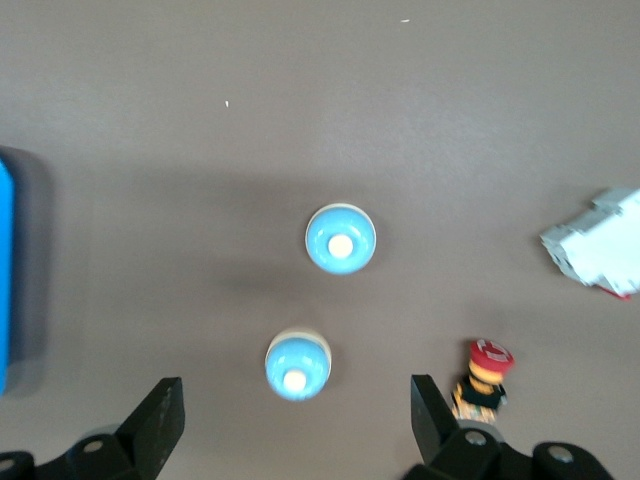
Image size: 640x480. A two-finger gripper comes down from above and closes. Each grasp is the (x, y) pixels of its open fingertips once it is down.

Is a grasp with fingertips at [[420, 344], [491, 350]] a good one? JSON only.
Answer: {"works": false, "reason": "finger_hits_object"}

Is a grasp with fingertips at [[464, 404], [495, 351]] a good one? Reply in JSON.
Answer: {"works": false, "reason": "too_narrow"}

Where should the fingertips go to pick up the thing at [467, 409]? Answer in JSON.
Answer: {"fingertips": [[448, 371], [511, 386]]}

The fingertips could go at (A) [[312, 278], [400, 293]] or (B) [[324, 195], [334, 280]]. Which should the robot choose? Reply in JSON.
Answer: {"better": "B", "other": "misses"}

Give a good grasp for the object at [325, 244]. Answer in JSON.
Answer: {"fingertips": [[297, 229], [386, 244]]}

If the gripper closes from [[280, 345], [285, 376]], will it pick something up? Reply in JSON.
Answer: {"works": false, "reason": "too_narrow"}

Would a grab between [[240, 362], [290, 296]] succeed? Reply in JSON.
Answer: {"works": false, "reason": "misses"}

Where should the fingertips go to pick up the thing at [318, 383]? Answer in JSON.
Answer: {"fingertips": [[257, 348], [340, 371]]}

